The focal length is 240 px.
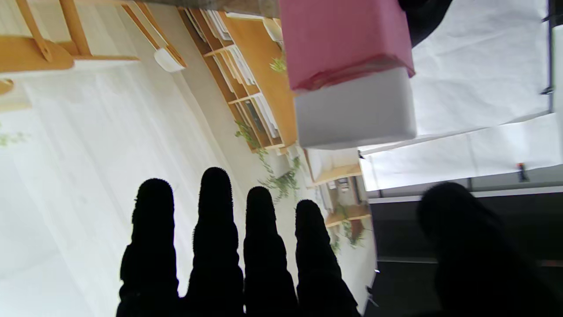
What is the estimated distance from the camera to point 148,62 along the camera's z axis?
41.3cm

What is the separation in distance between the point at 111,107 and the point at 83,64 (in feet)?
0.24

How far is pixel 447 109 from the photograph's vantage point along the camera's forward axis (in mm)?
1432

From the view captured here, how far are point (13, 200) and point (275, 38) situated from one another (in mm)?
647

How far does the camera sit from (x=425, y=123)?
149.1 centimetres

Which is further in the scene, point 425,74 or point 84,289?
point 425,74

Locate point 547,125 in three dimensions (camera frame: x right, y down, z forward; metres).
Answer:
(1.463, -0.188, 1.261)

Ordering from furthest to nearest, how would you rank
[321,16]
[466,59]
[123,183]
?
[466,59] > [123,183] > [321,16]

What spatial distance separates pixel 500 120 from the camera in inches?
52.80

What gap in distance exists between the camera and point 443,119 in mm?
1452

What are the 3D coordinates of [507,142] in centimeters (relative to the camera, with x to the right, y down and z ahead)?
(132.1, -10.2, 134.7)

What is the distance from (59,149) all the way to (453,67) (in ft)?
5.77

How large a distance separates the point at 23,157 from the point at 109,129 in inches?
3.77

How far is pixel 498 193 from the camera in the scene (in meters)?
3.05

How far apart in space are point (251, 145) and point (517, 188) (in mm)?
3952

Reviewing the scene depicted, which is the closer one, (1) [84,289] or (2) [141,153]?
(1) [84,289]

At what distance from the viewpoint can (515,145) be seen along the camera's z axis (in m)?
1.33

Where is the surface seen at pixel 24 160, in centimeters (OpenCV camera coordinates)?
(-29.2, 0.0, 27.4)

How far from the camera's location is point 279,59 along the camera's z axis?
2.169 ft

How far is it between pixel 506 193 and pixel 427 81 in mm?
2727

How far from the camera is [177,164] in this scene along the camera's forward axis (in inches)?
15.27

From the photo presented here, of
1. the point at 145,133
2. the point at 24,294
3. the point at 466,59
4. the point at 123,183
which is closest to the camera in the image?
the point at 24,294
